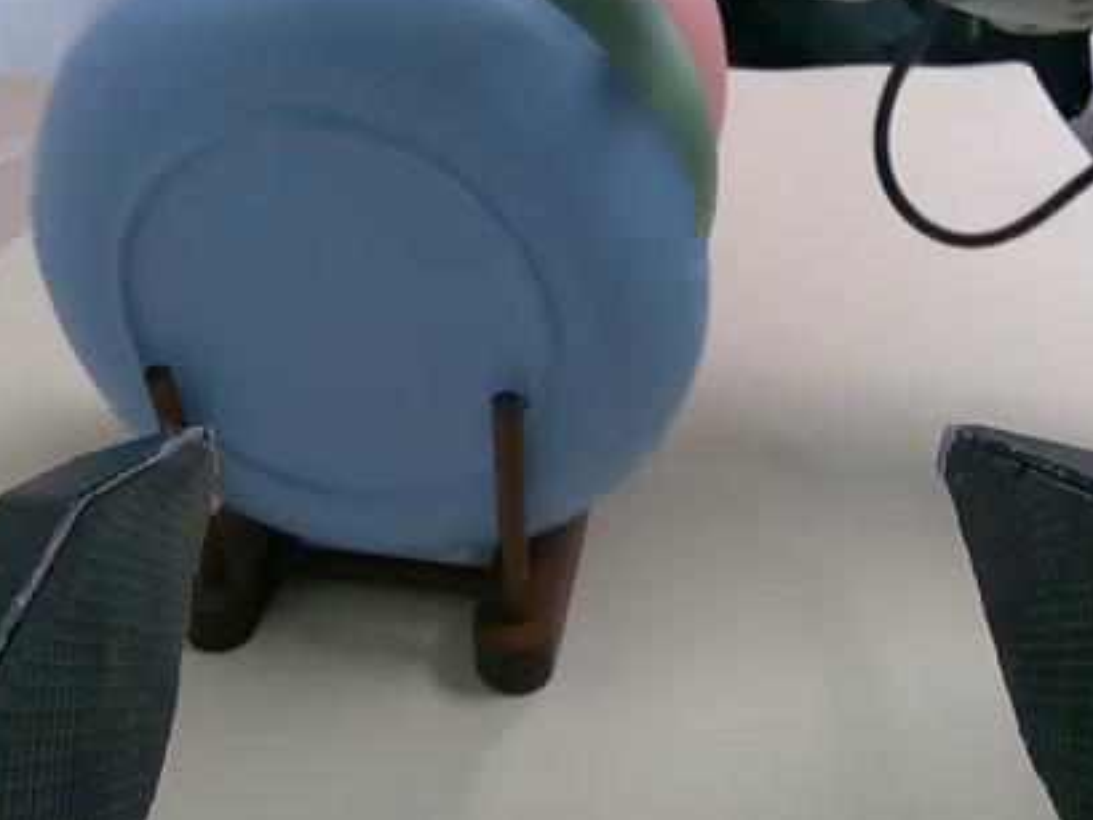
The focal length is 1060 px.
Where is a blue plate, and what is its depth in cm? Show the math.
Pixel: (354, 190)
Edge pixels: (96, 24), (644, 451)
Span in the image = sqrt((644 - 96)^2 + (451 - 24)^2) = 695 px
True span: about 17.2 cm
Depth = focal length * true span / span in the image = 1060 * 17.2 / 695 = 26.2 cm
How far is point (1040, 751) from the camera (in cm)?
8.5
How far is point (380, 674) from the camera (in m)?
0.311
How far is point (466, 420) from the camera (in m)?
0.277
